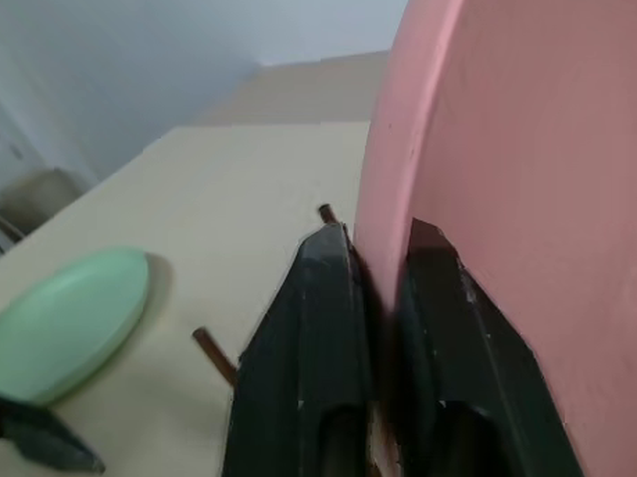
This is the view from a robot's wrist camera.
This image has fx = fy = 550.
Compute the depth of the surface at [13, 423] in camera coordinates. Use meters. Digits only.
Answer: 0.239
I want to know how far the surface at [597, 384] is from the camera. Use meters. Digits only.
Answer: 0.170
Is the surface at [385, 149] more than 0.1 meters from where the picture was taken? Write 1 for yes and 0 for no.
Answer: 0
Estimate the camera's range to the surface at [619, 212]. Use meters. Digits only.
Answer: 0.179
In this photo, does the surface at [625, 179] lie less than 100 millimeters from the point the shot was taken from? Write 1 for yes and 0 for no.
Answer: 0
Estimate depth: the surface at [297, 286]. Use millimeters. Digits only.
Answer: 72
